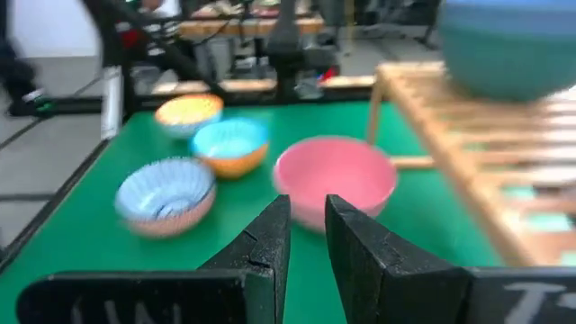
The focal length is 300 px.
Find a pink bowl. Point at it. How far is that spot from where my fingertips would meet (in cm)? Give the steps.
Where the fingertips would meet: pixel (315, 213), depth ≈ 10.9 cm
Pink bowl: pixel (330, 165), depth ≈ 43.4 cm
Ahead = object depth - fingertip depth = 43.4 - 10.9 = 32.5 cm
Right of the fingertips ≈ 5.4 cm
Down from the fingertips ≈ -1.6 cm
Total distance = sqrt(ahead^2 + right^2 + down^2) = sqrt(32.5^2 + 5.4^2 + (-1.6)^2) = 33.0 cm
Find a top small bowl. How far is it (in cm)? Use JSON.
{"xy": [193, 111], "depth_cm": 58.0}
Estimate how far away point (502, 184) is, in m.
0.193
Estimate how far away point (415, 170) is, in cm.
48.7
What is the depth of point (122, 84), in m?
0.650
